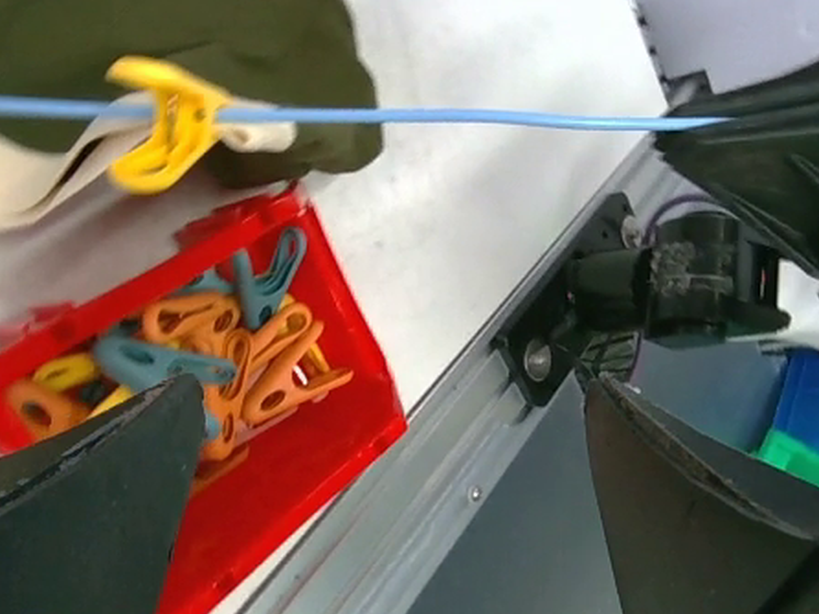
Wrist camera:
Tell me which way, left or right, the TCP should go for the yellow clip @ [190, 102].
left
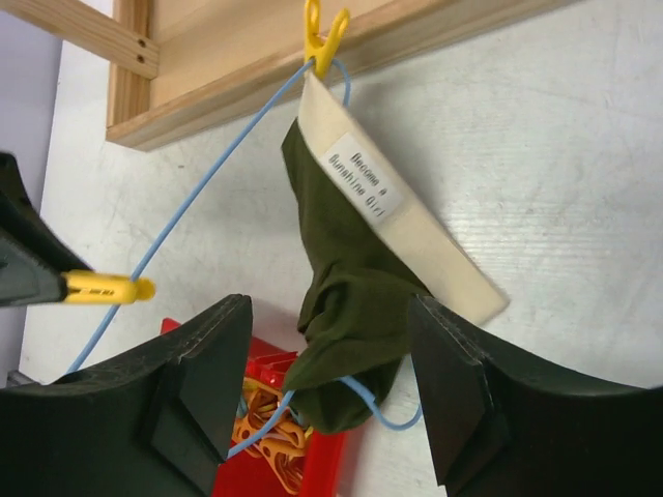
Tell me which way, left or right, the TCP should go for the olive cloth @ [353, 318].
right
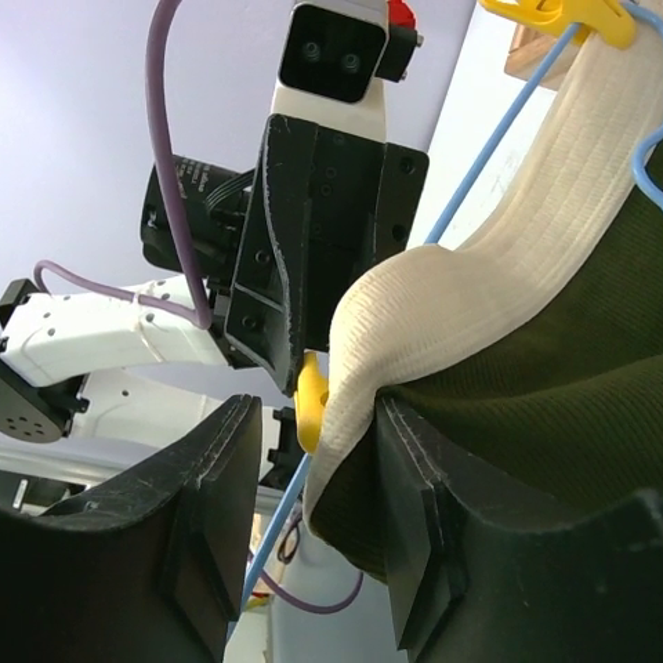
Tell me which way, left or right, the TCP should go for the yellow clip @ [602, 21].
right
